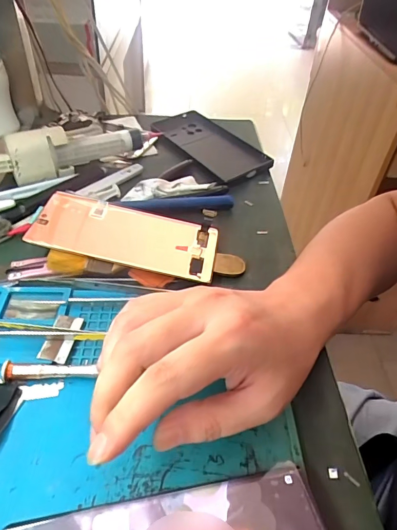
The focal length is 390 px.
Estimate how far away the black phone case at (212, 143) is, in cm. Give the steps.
Edges: (164, 118), (255, 174)
Real size ≈ 13.6 cm
Size in pixels = √((255 - 164)² + (174 - 118)²) = 107 px
Depth = focal length · real size / size in pixels = 390 · 13.6 / 107 = 49.6 cm
